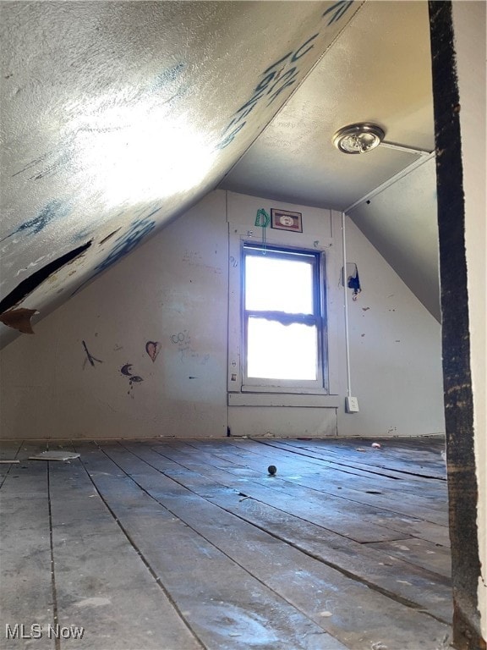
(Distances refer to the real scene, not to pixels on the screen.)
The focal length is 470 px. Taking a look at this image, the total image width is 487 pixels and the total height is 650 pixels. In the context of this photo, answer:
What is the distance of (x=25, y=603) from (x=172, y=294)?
347cm

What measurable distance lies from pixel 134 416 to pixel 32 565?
2.94 m

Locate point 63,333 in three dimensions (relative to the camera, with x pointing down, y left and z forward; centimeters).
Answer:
(7, 145, 376)

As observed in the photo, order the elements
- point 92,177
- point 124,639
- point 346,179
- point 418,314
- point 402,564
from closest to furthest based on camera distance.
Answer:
point 124,639 → point 402,564 → point 92,177 → point 346,179 → point 418,314

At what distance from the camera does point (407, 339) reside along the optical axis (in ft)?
16.3

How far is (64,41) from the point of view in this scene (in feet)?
2.22

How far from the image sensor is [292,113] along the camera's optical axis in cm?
324

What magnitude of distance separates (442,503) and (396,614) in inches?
40.1

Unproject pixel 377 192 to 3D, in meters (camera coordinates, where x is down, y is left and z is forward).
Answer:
(-1.27, -1.29, 4.47)

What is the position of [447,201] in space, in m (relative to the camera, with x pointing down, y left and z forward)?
(-0.20, -0.32, 0.74)

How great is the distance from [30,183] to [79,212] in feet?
1.78

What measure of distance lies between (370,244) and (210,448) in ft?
9.60

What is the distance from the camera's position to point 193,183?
2875 millimetres

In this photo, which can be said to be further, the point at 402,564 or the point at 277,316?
the point at 277,316

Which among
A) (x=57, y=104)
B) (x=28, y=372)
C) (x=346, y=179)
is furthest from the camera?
(x=346, y=179)

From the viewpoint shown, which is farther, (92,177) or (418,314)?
(418,314)

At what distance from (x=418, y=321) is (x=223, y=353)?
2251 millimetres

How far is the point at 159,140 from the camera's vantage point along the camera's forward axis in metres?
1.45

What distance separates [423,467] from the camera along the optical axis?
100 inches

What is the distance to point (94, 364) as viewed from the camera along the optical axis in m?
3.83

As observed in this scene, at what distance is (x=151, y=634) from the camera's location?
696 millimetres

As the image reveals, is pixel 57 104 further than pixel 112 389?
No

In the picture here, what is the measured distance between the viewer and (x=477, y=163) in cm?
72
